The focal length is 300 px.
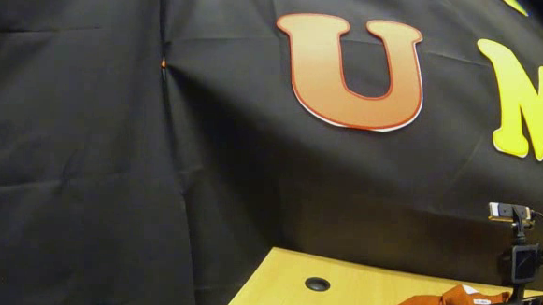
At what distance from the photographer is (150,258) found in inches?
22.42

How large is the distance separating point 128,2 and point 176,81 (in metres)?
0.267

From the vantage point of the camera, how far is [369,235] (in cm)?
59.4

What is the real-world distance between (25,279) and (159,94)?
53.0 centimetres

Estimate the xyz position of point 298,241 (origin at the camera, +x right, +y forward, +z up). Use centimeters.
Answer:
(6.9, 66.2, -22.4)

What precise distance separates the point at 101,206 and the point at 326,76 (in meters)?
0.539

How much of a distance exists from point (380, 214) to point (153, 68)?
58.9cm

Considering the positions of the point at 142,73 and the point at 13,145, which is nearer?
the point at 13,145

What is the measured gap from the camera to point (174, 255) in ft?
1.996

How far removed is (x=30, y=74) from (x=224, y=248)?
24.66 inches

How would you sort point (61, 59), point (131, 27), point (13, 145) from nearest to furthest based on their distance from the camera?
point (13, 145), point (61, 59), point (131, 27)

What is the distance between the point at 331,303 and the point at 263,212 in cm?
28.9

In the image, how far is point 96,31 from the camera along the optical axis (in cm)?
52.7

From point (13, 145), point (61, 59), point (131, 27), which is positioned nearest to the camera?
point (13, 145)

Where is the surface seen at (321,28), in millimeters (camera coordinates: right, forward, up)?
(126, 589, 303)

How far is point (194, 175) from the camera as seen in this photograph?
651 mm

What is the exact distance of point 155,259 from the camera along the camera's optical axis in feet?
1.889

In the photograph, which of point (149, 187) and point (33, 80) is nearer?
point (33, 80)

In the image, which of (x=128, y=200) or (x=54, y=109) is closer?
(x=54, y=109)

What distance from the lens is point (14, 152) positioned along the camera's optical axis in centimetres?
39.5

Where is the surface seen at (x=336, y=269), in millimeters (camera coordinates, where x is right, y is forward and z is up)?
(154, 590, -266)

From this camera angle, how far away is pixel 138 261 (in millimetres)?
549

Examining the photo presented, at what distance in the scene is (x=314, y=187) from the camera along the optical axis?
61.2 cm
